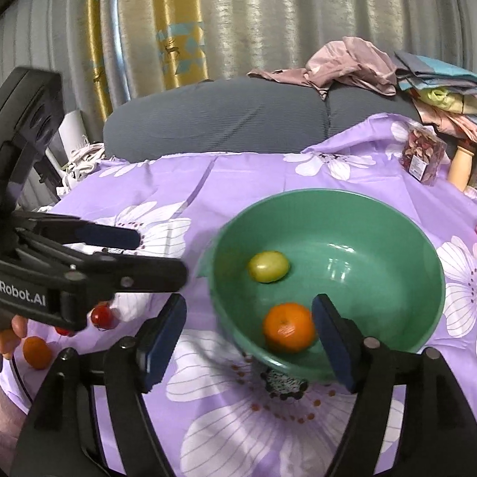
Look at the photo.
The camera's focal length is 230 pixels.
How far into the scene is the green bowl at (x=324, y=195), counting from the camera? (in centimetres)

24.1 cm.

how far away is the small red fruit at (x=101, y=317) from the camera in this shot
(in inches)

7.9 in.

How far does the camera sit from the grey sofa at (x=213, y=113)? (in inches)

21.7 in.

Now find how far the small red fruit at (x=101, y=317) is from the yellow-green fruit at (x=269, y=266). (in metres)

0.199 m.

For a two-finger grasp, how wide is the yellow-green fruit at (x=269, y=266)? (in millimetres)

44 mm.

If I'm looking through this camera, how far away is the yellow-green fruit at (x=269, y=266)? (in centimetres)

23.1 cm.

